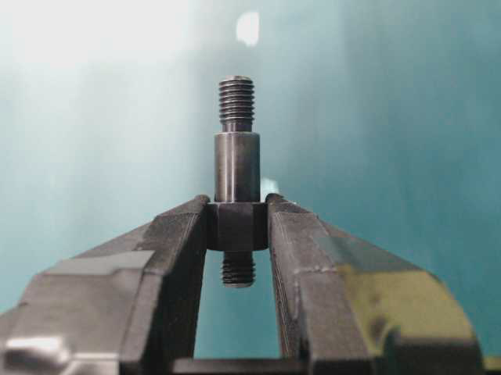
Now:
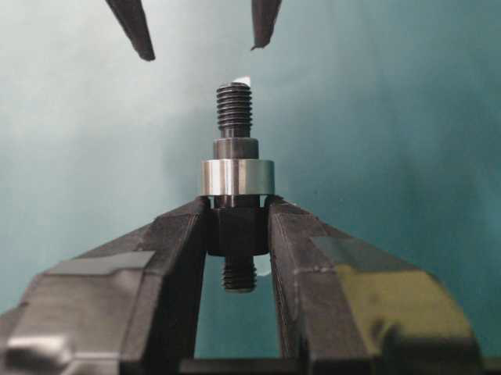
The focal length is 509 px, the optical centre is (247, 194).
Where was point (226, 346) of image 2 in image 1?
hidden
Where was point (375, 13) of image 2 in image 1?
out of view
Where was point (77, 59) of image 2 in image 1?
out of view
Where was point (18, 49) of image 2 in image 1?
out of view
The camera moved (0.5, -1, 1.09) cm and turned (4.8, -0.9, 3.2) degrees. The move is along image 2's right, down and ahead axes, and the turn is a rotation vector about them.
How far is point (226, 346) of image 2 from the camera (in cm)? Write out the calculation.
Match in image 1: hidden, so can't triangulate
Estimated depth: about 20.7 cm
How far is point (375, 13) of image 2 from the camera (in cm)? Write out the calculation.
Match in image 1: out of view, so can't triangulate
Estimated depth: about 27.8 cm
